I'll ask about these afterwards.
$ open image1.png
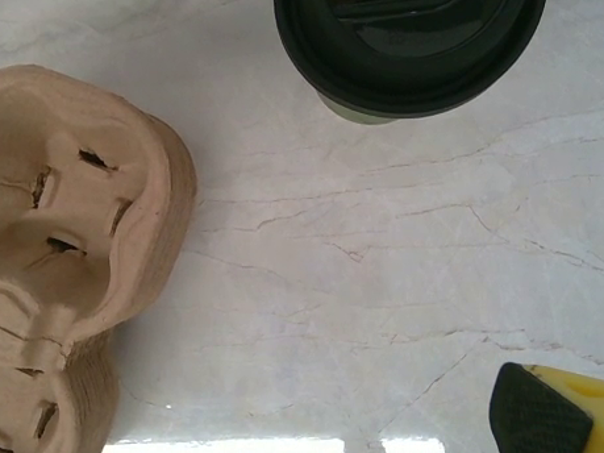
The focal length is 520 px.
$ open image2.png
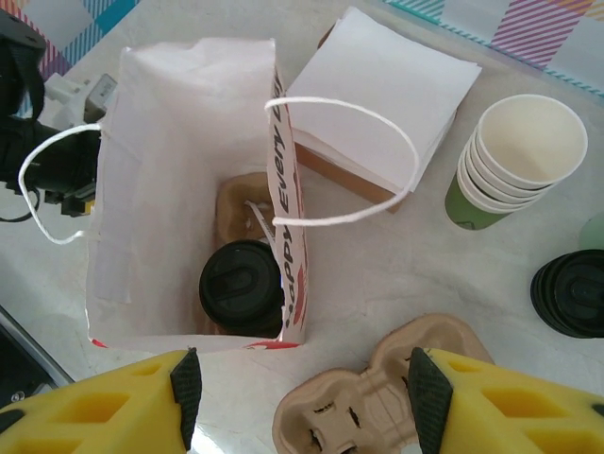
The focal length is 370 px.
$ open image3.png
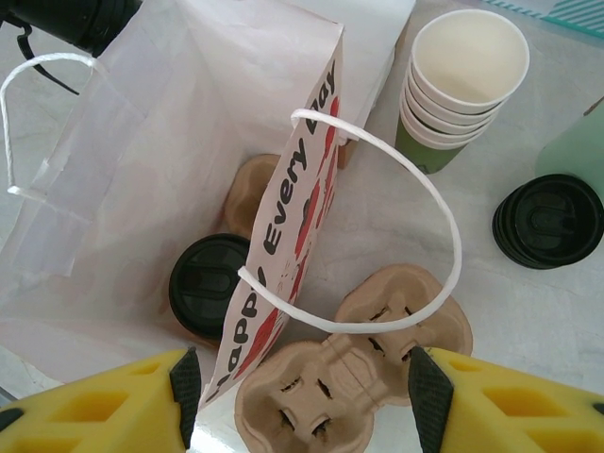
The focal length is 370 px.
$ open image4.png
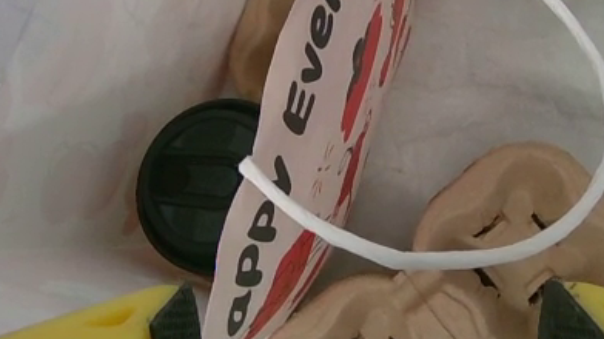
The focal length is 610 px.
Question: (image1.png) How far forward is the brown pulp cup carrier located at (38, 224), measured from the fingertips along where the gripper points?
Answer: ~0.157 metres

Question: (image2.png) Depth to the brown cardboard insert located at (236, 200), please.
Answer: ~0.445 metres

